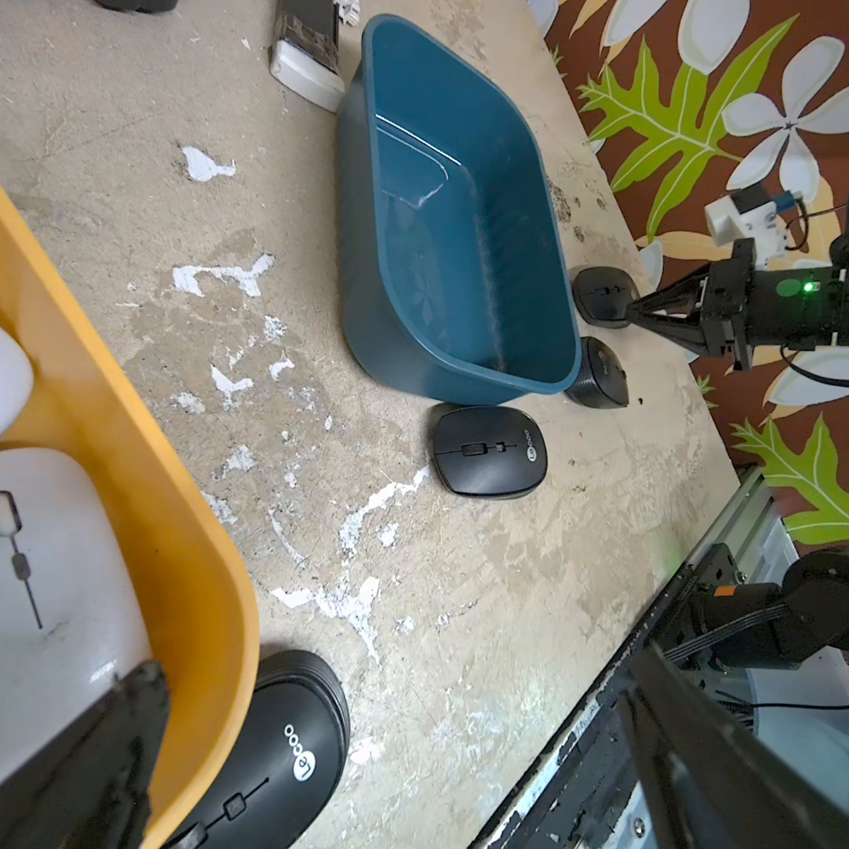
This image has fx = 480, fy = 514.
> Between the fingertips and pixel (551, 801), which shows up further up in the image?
the fingertips
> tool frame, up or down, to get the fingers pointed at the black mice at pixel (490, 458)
down
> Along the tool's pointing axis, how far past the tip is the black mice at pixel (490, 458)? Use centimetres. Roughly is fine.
roughly 20 centimetres
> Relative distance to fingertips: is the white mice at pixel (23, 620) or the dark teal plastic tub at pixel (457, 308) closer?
the white mice
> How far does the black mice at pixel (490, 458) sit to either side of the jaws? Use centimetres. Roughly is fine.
right: 5 centimetres
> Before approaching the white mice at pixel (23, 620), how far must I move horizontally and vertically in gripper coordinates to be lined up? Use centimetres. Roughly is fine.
left: 12 centimetres and down: 3 centimetres
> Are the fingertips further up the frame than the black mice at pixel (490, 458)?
no
